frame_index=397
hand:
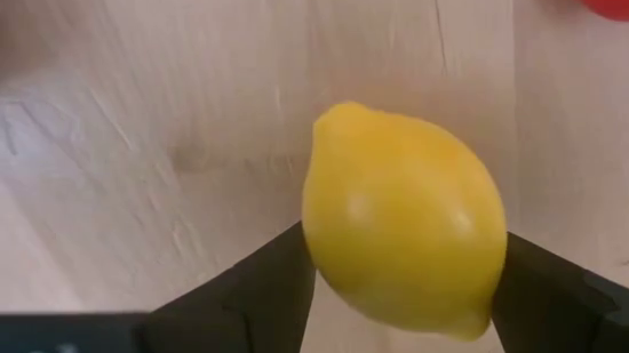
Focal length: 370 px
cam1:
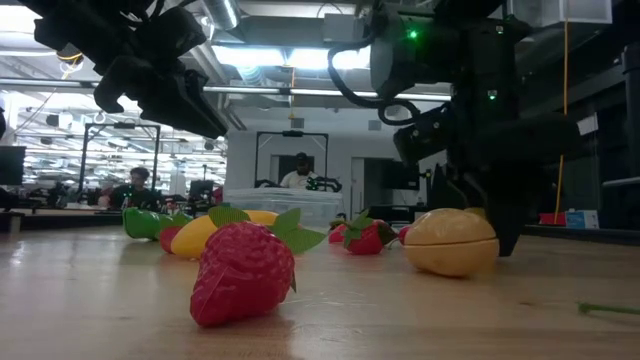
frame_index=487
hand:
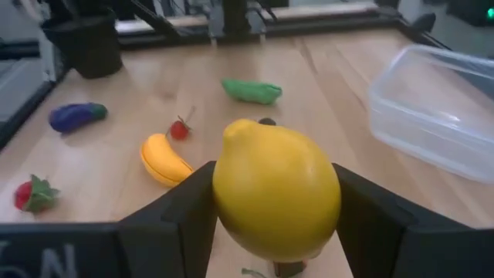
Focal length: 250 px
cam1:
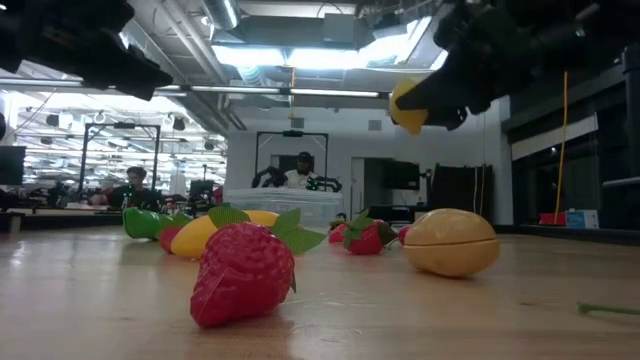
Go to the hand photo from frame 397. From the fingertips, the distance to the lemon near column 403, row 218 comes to 3.4 centimeters.
